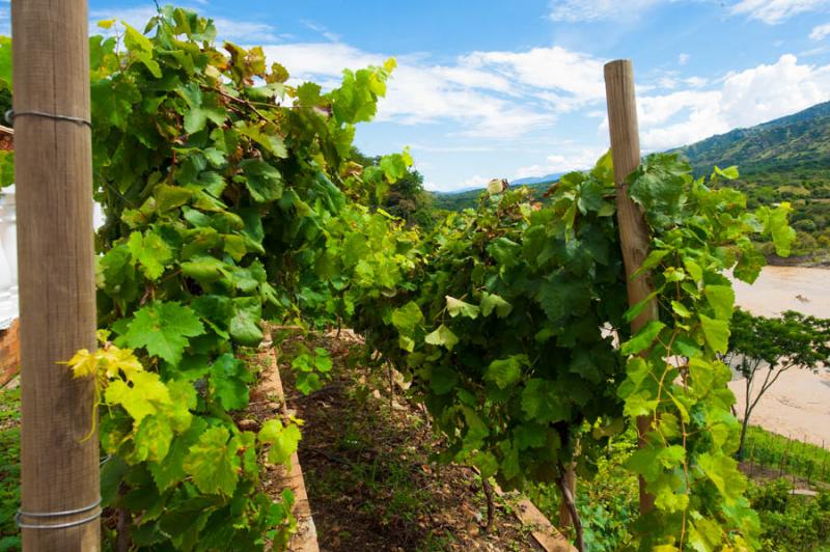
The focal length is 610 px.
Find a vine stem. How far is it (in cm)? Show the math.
Pixel: (489, 503)
Opposite edges: (485, 477), (490, 530)
Apparent span = √((490 − 485)² + (530 − 477)²) = 53 px
Actual span ≈ 22.1 cm
Distance = focal length × actual span / apparent span = 610 × 22.1 / 53 = 254.4 cm
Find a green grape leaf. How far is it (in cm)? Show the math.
Pixel: (164, 329)
Opposite edges: (125, 335), (202, 326)
Apparent span = √((202 − 125)² + (335 − 326)²) = 78 px
Actual span ≈ 13.0 cm
Distance = focal length × actual span / apparent span = 610 × 13.0 / 78 = 101.7 cm
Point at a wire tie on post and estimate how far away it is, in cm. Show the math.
Pixel: (58, 515)
Opposite edges: (16, 522), (101, 512)
Apparent span = √((101 − 16)² + (522 − 512)²) = 86 px
Actual span ≈ 12.8 cm
Distance = focal length × actual span / apparent span = 610 × 12.8 / 86 = 90.8 cm
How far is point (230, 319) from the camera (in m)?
1.136
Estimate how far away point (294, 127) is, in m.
1.447
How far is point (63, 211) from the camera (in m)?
0.891
